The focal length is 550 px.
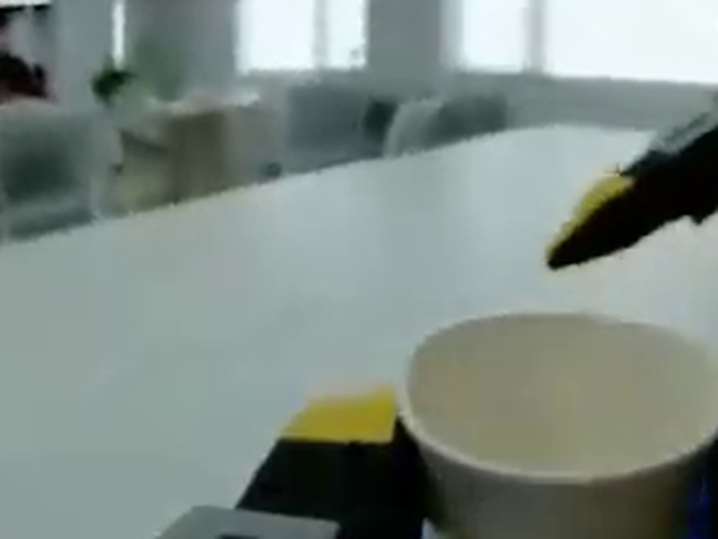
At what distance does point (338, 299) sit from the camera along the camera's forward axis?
2.234 ft

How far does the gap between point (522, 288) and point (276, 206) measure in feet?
2.001

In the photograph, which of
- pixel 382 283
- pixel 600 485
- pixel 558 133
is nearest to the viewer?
pixel 600 485

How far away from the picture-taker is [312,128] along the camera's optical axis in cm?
275.1

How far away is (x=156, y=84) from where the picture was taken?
18.329ft

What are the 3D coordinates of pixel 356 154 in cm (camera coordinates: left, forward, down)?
(2.1, 283.0, -58.9)

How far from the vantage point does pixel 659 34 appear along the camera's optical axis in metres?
2.007

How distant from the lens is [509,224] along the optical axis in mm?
908

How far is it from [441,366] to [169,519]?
12.87 inches

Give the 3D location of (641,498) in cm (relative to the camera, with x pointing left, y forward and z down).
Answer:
(-4.1, 7.5, 3.9)

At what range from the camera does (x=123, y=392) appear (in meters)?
0.498

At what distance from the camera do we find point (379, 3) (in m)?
3.157

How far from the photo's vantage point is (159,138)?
3491 mm

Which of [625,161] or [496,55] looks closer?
[625,161]

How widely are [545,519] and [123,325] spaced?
641mm

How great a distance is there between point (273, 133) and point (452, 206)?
2.062 metres

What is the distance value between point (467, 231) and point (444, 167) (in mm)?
537

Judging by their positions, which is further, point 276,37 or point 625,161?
point 276,37

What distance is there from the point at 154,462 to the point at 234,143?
10.022 ft

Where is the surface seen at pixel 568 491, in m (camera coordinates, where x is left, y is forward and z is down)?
(-0.029, 0.077, 0.036)

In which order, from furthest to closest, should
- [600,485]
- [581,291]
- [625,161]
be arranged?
[625,161] > [581,291] > [600,485]

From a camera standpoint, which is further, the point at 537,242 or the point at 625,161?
the point at 625,161

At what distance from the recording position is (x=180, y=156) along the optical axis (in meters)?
3.410
